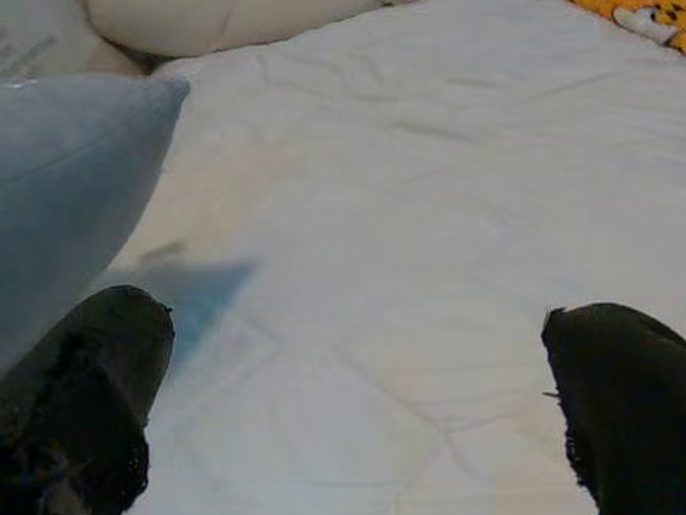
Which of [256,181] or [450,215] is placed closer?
[450,215]

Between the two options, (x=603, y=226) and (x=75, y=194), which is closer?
(x=75, y=194)

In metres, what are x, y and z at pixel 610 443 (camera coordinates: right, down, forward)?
(0.037, 0.026, 0.083)

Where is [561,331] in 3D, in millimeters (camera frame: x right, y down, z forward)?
(36, 13, 100)

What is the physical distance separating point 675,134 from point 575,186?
109 mm

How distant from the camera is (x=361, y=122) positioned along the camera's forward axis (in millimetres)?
666

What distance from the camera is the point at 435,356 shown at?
351 mm

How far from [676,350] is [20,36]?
3.004 ft

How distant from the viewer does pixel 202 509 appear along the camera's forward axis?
291mm

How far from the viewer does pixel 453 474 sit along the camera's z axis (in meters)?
0.28

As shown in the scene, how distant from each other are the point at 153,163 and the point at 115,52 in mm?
820

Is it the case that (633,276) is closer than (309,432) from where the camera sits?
No

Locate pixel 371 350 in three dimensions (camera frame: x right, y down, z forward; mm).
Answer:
(17, 58, 364)

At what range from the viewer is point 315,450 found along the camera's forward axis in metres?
0.31

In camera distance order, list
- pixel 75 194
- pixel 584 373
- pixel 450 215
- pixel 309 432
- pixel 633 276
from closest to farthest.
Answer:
pixel 584 373
pixel 75 194
pixel 309 432
pixel 633 276
pixel 450 215

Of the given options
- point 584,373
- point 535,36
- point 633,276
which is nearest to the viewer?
point 584,373

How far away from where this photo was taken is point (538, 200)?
467mm

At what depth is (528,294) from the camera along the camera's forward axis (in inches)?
14.95

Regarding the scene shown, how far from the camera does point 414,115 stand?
2.143ft

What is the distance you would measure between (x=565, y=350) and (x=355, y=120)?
0.60 metres

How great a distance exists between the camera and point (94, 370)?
7.2 cm

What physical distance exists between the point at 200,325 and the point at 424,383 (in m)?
0.17

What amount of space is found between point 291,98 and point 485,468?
23.81 inches
